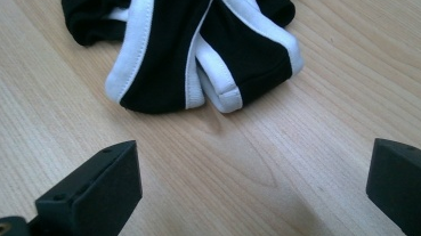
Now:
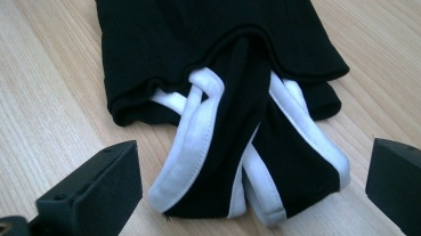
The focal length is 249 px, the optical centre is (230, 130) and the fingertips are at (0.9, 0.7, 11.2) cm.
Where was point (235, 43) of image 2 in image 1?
out of view
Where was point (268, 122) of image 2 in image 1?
[220, 22]
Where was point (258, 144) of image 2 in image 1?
[209, 37]
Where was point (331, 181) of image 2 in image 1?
[281, 59]
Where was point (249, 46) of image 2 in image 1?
out of view
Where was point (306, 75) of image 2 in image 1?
out of view
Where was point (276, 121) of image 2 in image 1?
[228, 20]
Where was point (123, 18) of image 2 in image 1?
out of view
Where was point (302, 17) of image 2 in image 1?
out of view
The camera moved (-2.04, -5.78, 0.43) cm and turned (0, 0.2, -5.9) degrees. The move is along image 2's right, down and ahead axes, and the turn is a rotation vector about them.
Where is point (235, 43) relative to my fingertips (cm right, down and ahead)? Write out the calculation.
In image 1: out of view, so can't triangulate
Depth ≈ 11.8 cm
Right of the camera = (x - centre x) · depth / focal length = (235 - 230) · 11.8 / 249 = 0.2 cm
Down from the camera = (y - centre y) · depth / focal length = (43 - 130) · 11.8 / 249 = -4.1 cm
From the fingertips = (right, down, depth) - fingertips = (0.2, -4.1, 11.8) - (0.9, 0.7, 11.2) = (-0.7, -4.8, 0.6) cm
Is that point where the fingertips would close? no
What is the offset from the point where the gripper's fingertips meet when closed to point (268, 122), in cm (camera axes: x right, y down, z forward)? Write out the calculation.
In image 1: (220, 22)
Lens distortion: small
Without the rotation = (220, 22) rotated by (0, -0.2, 5.9) degrees = (230, 21)
Parallax in y = 21 - 122 = -101 px
Pixels from centre = 21 - 130 = -109 px
Depth = (focal length · move down - pixels from centre · move ahead) / parallax = (249 · (-5.78) - (-109) · 0.43) / (-101) = (-1439.22 - (-46.87)) / (-101) = -1392.35 / (-101) = 13.8 cm
Right of the camera = (x - centre x) · depth / focal length = (268 - 230) · 13.8 / 249 = 2.1 cm
Down from the camera = (y - centre y) · depth / focal length = (122 - 130) · 13.8 / 249 = -0.4 cm
From the fingertips = (right, down, depth) - fingertips = (2.1, -0.4, 13.8) - (0.9, 0.7, 11.2) = (1.2, -1.1, 2.6) cm
Is that point where the fingertips would close? no
